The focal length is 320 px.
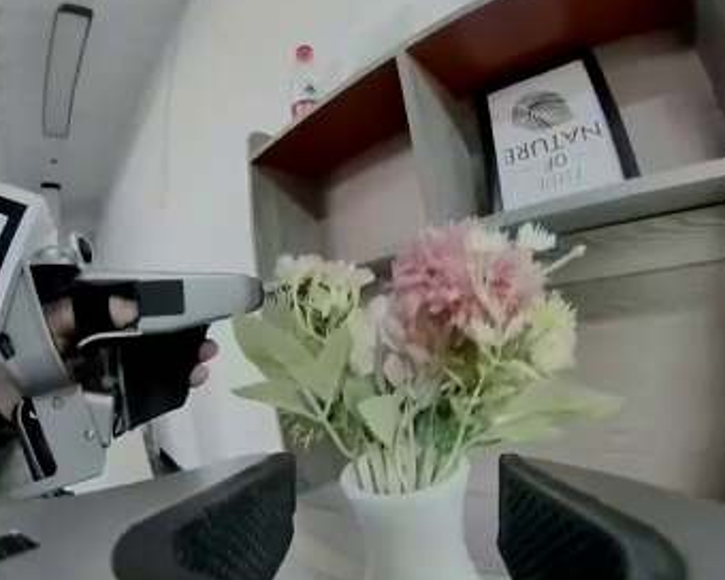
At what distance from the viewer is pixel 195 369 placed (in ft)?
0.659

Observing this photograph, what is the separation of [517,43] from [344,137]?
0.937 ft

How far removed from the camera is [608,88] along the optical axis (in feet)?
0.886

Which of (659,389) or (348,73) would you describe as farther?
(348,73)

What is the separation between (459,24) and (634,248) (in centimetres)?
30.2

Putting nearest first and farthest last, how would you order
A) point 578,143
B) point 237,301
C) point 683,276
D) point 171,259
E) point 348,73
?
point 237,301 → point 683,276 → point 578,143 → point 348,73 → point 171,259

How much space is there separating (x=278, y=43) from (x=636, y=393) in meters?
1.020

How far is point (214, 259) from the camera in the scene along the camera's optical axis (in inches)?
36.67

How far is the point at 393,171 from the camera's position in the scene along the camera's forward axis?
49.9 cm

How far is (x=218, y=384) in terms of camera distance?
3.127 feet

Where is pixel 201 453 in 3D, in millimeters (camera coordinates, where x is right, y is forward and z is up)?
(-635, 1122, -635)

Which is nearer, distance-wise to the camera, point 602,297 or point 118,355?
point 118,355

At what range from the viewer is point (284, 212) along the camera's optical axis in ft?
1.857

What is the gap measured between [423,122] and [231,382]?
0.852 m

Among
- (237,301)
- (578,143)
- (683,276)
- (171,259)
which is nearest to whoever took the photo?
(237,301)

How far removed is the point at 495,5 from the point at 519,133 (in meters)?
0.148

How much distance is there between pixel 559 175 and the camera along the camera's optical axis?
0.993 ft

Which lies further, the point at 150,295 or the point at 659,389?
the point at 659,389

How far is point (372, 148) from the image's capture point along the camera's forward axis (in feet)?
1.715

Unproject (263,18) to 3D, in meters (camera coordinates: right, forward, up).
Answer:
(-0.307, 0.776, 0.807)

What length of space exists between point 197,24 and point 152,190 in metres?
0.869

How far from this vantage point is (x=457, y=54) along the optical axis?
0.321 metres

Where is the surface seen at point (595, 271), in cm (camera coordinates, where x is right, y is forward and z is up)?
(25.3, 30.0, 2.0)
